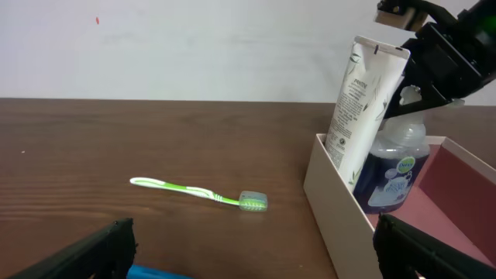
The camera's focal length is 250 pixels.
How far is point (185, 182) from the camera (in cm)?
36.1
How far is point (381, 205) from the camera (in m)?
0.32
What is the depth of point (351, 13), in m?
0.54
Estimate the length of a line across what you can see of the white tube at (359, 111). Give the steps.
Real size ~ 4.9 cm
Edge pixels: (337, 102), (380, 121)
Size in the image = sqrt((380 - 337)**2 + (121 - 102)**2) = 47 px
